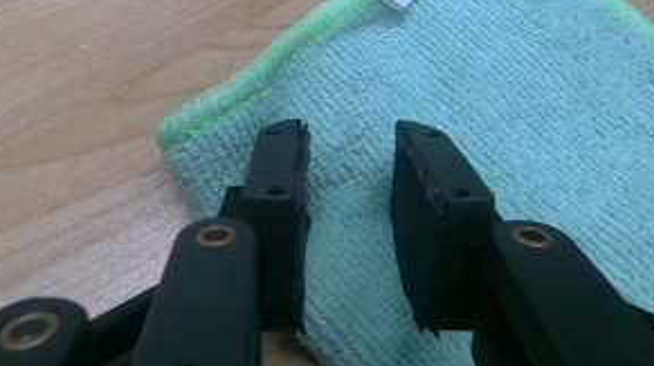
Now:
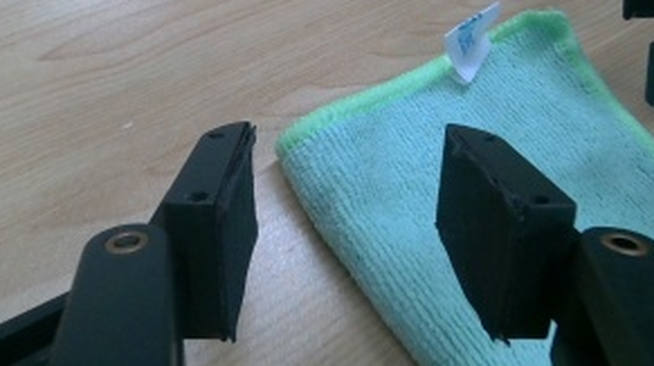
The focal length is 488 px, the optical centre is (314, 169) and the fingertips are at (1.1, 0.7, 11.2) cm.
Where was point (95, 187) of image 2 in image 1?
[46, 121]
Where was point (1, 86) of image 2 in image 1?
out of view
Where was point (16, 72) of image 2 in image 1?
out of view
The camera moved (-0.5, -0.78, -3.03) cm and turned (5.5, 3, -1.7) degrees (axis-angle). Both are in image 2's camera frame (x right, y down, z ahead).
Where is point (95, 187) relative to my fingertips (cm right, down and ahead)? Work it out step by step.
Same point in image 1: (46, 121)
Lens distortion: small
With the camera's turn undone = (46, 121) rotated by (-5.5, -3, 1.7) degrees = (14, 159)
Shift in x = 14 - 95 = -81 px
Pixels from centre = 14 - 314 = -300 px
Depth = (focal length × move right - pixels from centre × move ahead) / shift = (488 × (-0.5) - (-300) × (-3.03)) / (-81) = (-244 - 909) / (-81) = -1153 / (-81) = 14.2 cm
Right of the camera = (x - centre x) × depth / focal length = (95 - 314) × 14.2 / 488 = -6.4 cm
Down from the camera = (y - centre y) × depth / focal length = (187 - 169) × 14.2 / 488 = 0.5 cm
From the fingertips = (right, down, depth) - fingertips = (-6.4, 0.5, 14.2) - (1.1, 0.7, 11.2) = (-7.5, -0.2, 3.0) cm
Between the fingers? no
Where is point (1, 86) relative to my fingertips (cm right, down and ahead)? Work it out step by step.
Same point in image 1: out of view, so can't triangulate
Depth ≈ 15.0 cm
Right of the camera = (x - centre x) × depth / focal length = (1 - 314) × 15.0 / 488 = -9.6 cm
Down from the camera = (y - centre y) × depth / focal length = (86 - 169) × 15.0 / 488 = -2.6 cm
From the fingertips = (right, down, depth) - fingertips = (-9.6, -2.6, 15.0) - (1.1, 0.7, 11.2) = (-10.7, -3.3, 3.8) cm
Between the fingers? no
